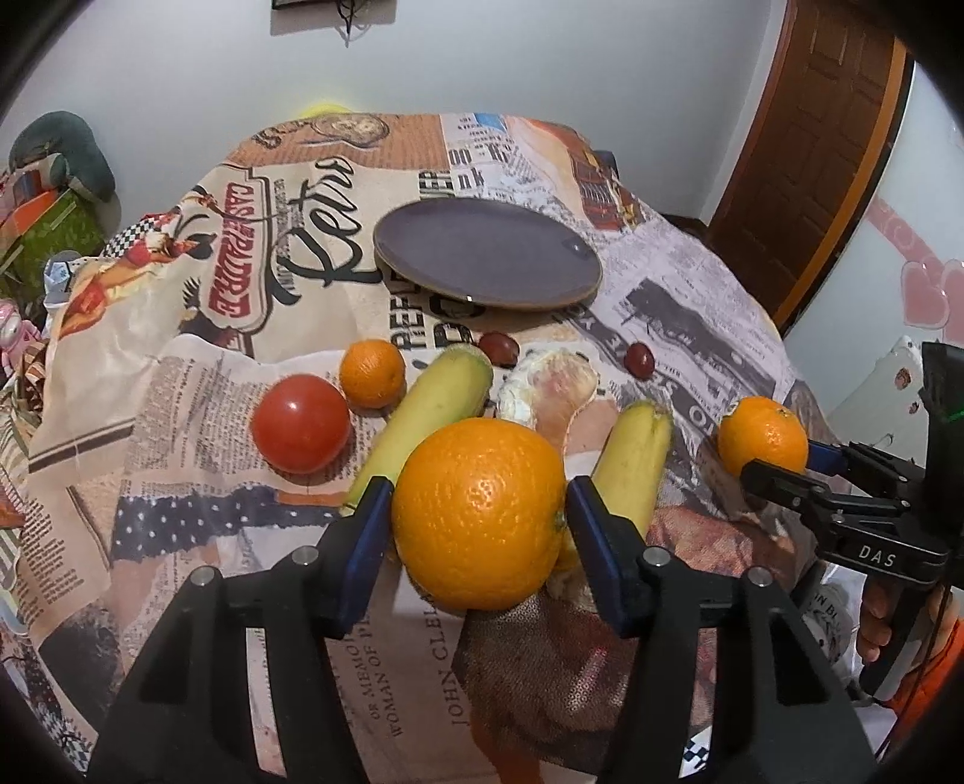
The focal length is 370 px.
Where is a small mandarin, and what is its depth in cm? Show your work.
Pixel: (372, 373)
Opposite edges: (372, 339), (372, 410)
Size in pixels = 410 − 339 = 71 px
Actual size ≈ 3.8 cm
Depth = focal length × actual size ÷ size in pixels = 370 × 3.8 ÷ 71 = 19.8 cm
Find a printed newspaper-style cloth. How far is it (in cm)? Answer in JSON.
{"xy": [199, 423], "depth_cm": 16.2}
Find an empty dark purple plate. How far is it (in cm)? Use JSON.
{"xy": [488, 254], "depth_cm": 31.5}
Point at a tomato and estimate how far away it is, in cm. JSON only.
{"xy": [300, 423], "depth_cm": 15.1}
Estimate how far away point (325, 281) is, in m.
0.260
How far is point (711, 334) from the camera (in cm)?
30.1
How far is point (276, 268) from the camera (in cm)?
26.0
